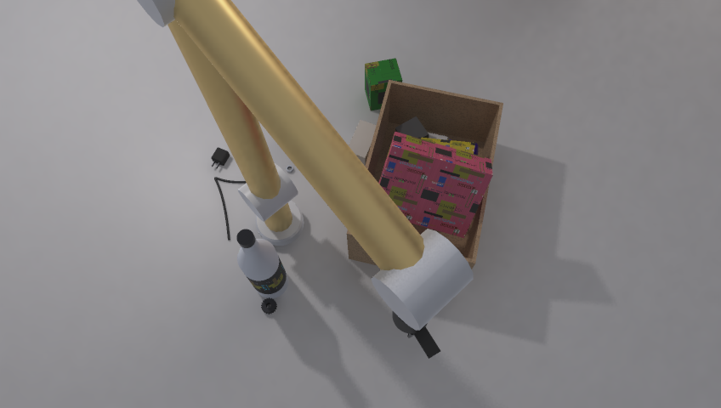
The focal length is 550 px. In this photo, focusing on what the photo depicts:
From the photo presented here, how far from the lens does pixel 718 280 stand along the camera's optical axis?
48.80 inches

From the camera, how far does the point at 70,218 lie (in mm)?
1307

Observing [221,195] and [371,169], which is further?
[221,195]

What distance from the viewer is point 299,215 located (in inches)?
49.97

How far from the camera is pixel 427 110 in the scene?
131.3 cm

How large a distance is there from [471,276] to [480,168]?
0.440m

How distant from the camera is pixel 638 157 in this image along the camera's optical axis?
1.361 metres

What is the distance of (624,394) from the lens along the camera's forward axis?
3.763ft

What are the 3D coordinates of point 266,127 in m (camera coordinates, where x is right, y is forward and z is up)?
(-0.107, 0.630, 0.087)

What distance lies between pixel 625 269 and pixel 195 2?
3.535 feet

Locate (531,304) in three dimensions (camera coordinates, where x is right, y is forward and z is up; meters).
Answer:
(0.377, 1.221, -0.222)

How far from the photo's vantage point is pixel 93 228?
129.8cm

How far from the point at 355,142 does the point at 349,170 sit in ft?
2.229

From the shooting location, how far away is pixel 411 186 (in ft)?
3.561

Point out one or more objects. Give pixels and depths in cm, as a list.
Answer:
- bottle (261, 265): 104.3 cm
- box (435, 183): 107.3 cm

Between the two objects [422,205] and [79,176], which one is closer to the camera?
[422,205]

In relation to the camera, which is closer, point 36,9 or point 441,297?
point 441,297

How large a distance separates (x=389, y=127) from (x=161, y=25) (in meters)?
0.819
